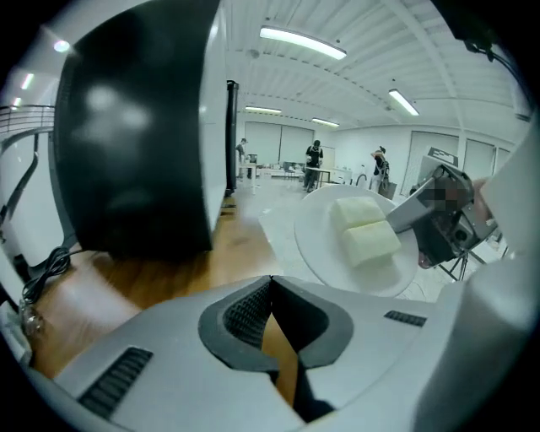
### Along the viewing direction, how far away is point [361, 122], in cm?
About 451.5 centimetres

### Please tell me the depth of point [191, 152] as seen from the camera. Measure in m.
About 0.171 metres

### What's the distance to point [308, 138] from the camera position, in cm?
About 616.6 centimetres

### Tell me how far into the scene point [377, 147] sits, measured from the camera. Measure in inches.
About 166.0 inches

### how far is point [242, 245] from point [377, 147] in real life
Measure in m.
About 6.822 metres

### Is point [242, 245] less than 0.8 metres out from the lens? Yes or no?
Yes

